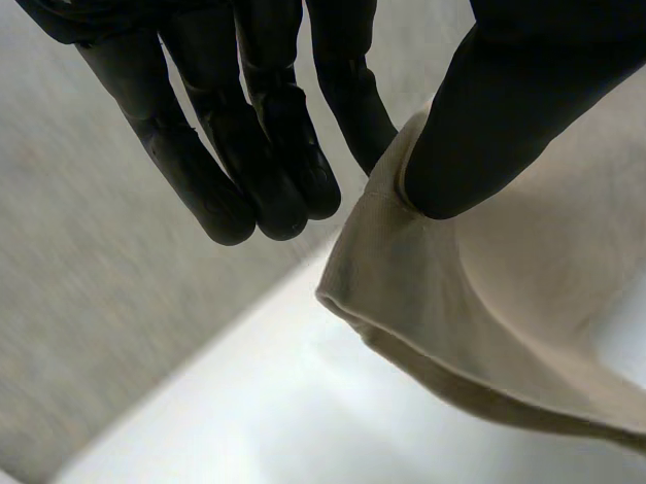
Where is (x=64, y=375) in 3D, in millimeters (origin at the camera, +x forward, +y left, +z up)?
(631, 405, -209)

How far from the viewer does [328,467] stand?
1.426ft

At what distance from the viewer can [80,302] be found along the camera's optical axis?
2.057 feet

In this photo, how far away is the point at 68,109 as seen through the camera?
573 millimetres

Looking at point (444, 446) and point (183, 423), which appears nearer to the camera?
point (444, 446)

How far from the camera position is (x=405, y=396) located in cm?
45.7

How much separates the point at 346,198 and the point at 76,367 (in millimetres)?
557

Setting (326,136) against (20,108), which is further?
(326,136)

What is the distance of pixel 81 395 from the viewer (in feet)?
2.122

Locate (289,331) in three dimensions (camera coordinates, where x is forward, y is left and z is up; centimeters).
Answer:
(65.9, 5.5, -14.5)

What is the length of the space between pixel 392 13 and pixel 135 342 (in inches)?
30.57

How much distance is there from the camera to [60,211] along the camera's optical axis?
0.592m

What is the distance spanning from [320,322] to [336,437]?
0.201m

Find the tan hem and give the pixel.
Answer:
[408,292]

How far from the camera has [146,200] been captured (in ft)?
2.125

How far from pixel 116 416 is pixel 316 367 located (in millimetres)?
373

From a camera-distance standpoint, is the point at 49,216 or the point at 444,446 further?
the point at 49,216

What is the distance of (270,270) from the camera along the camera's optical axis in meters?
0.769
